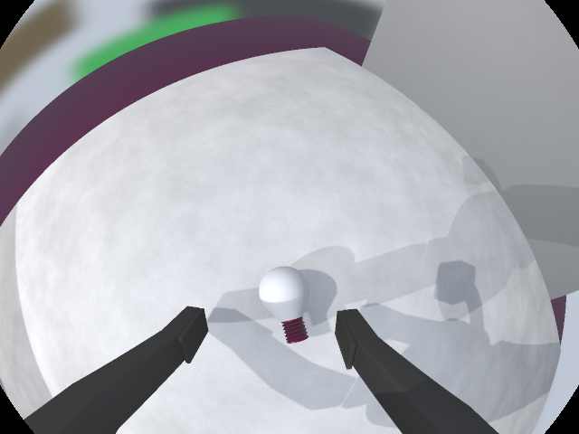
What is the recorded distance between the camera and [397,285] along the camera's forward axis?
126 millimetres

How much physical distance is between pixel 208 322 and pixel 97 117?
2455mm

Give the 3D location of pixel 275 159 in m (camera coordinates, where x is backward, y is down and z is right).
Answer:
(-0.157, -0.045, -0.011)

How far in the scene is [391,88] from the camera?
25.5 centimetres

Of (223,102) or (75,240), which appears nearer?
(75,240)

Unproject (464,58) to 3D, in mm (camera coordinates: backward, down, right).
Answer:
(-222, -320, 353)

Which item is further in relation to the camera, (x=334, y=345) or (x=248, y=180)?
(x=248, y=180)

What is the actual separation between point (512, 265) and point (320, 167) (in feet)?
0.910

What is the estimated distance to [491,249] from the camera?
153 millimetres

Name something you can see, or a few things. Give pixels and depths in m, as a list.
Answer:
- bulb (286,299): 0.091 m

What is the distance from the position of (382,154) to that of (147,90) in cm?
231.1

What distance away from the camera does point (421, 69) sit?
319mm

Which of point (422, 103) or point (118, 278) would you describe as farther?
point (422, 103)

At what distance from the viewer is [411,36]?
0.279 m

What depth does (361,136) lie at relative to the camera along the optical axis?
185 millimetres

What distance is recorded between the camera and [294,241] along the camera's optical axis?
0.131 metres

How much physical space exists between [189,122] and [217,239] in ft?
0.396

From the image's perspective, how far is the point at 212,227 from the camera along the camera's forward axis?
12.7cm
